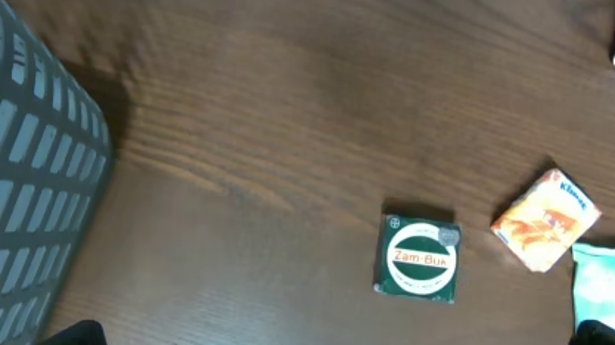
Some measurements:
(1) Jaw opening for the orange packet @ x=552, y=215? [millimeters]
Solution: 75 millimeters
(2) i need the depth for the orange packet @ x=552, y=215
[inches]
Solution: 15.3 inches
